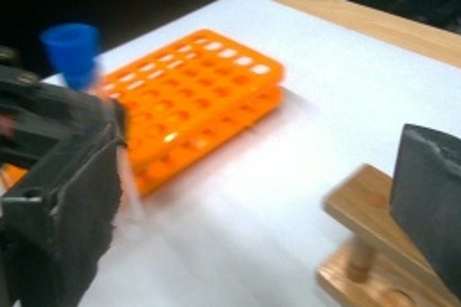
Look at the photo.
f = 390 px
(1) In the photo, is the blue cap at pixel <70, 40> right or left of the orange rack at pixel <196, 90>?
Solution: left
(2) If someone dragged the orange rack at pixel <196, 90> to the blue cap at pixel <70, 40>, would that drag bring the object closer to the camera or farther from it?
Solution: closer
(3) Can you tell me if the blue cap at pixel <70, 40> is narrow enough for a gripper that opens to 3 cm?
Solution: yes
